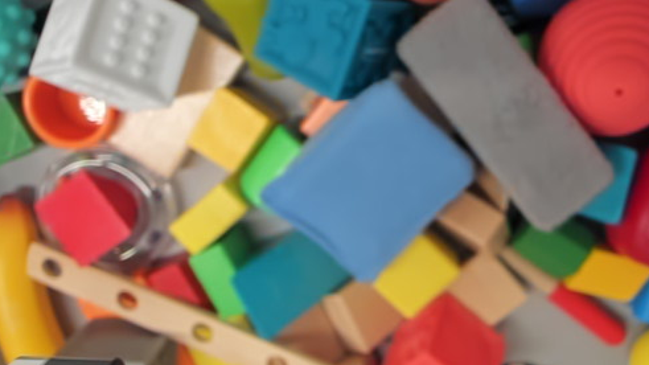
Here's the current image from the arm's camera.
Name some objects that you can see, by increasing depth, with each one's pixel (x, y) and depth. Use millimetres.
1. colorful alphabet block: [364, 188], 356 mm
2. colorful alphabet block: [233, 124], 395 mm
3. colorful alphabet block: [201, 225], 400 mm
4. colorful alphabet block: [282, 146], 400 mm
5. red cube: [89, 214], 402 mm
6. colorful alphabet block: [426, 267], 404 mm
7. colorful alphabet block: [216, 266], 406 mm
8. colorful alphabet block: [283, 282], 408 mm

